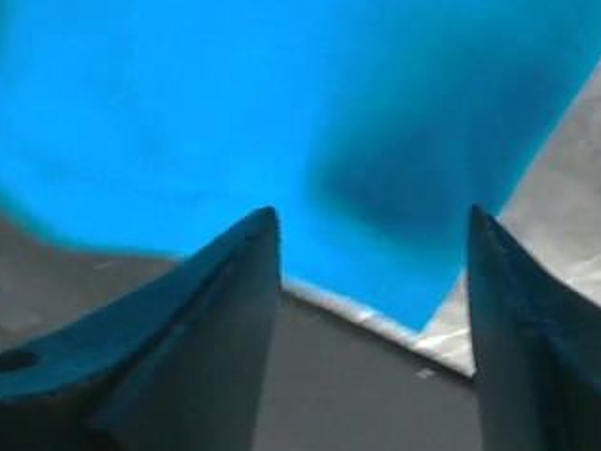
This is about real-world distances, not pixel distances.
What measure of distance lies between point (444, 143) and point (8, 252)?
0.434ft

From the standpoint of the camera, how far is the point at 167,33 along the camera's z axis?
14.4 cm

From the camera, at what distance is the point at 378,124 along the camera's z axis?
0.483 ft

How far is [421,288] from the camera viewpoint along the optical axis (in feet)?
0.583

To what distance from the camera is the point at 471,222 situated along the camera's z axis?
0.455 ft

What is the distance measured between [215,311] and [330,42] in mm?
58

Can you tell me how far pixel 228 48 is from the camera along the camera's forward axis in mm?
143

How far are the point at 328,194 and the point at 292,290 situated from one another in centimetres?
4.6

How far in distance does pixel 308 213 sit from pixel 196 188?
26mm

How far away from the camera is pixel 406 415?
23.3 centimetres

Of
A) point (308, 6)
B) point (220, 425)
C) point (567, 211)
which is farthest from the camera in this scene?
point (567, 211)

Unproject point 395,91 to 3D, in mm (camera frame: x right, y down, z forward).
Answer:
(18, -26, 141)

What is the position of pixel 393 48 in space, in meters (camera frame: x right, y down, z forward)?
(0.017, -0.033, 0.134)

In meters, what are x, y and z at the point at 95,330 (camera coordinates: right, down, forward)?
(-0.023, 0.012, 0.092)

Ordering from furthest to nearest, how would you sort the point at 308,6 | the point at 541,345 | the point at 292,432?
the point at 292,432 → the point at 308,6 → the point at 541,345

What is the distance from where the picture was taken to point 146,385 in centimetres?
7.9

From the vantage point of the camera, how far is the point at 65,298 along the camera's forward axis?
22.7 centimetres

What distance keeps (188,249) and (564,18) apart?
0.349 ft

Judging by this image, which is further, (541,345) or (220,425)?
(220,425)

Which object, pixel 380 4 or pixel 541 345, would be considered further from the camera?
pixel 380 4

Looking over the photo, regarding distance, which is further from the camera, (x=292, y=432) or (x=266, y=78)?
(x=292, y=432)

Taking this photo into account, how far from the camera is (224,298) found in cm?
11.0

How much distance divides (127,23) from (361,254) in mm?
72
